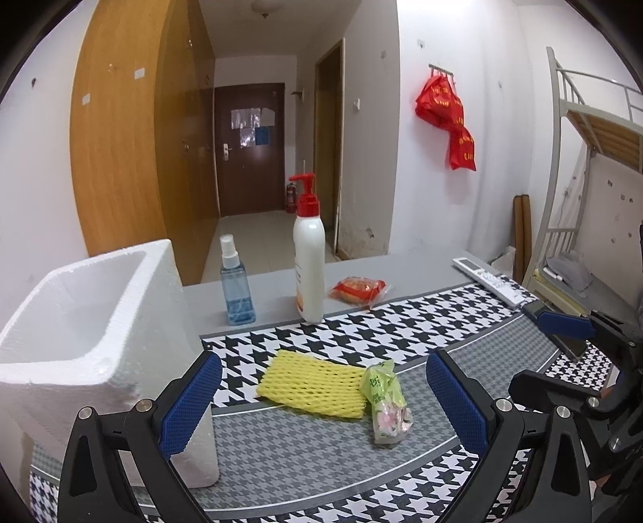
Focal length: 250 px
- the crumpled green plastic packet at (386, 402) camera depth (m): 0.199
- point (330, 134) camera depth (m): 2.374
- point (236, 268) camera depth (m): 0.308
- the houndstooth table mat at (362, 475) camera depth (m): 0.164
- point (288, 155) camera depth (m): 3.379
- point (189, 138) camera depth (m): 1.595
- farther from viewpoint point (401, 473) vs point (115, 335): point (401, 473)
